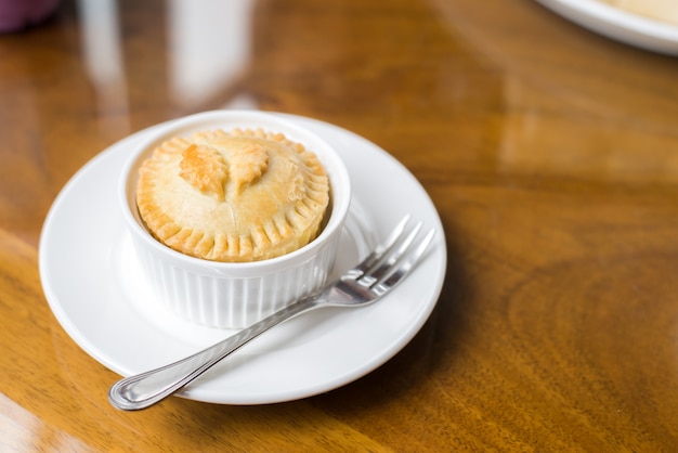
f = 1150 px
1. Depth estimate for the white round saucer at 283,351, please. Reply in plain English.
That's 445 mm.
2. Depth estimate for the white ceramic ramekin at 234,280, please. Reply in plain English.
That's 444 mm.
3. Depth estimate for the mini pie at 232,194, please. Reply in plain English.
That's 458 mm.
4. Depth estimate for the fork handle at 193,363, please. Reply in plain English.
That's 427 mm.
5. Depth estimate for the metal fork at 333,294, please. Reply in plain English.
That's 468 mm.
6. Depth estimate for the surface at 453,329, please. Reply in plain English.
That's 489 mm.
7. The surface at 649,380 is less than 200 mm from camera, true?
no
